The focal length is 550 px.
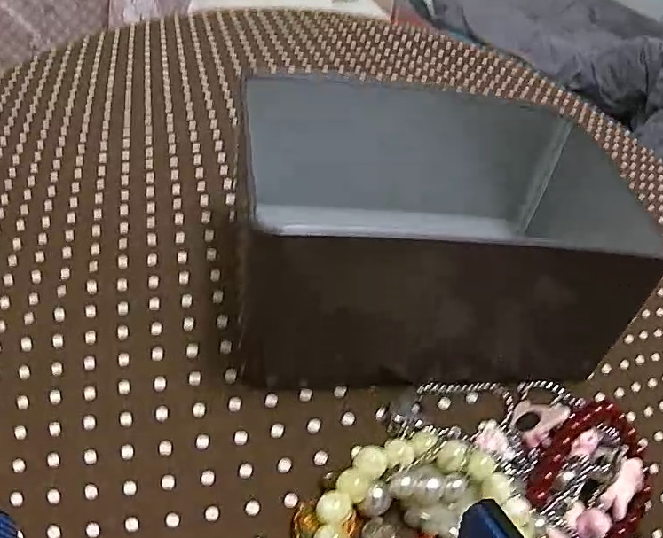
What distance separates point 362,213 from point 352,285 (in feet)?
0.344

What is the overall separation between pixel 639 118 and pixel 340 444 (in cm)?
126.4

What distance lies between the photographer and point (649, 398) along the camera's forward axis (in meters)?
0.203

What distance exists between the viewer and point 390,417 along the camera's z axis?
6.87 inches

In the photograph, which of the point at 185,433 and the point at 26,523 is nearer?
the point at 26,523

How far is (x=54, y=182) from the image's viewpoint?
9.38 inches

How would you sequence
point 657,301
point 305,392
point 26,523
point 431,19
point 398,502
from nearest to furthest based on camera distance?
point 26,523 < point 398,502 < point 305,392 < point 657,301 < point 431,19

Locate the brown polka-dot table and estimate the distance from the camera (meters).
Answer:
[58, 375], 0.164 meters

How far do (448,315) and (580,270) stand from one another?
44 mm

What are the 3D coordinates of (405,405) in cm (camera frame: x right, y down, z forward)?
(2.5, 4.4, 17.8)

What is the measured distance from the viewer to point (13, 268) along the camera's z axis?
195mm

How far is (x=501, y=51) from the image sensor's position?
1290 mm

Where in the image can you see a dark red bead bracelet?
[603, 480]

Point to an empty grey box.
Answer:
[414,223]

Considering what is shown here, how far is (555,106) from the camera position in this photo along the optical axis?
40.3 cm

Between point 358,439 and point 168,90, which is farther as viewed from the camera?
point 168,90

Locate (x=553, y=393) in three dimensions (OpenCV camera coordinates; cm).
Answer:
(8.7, 4.4, 19.6)

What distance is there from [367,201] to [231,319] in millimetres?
87

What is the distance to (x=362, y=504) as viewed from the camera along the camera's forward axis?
14.4 centimetres

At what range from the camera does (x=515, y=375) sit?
7.56 inches
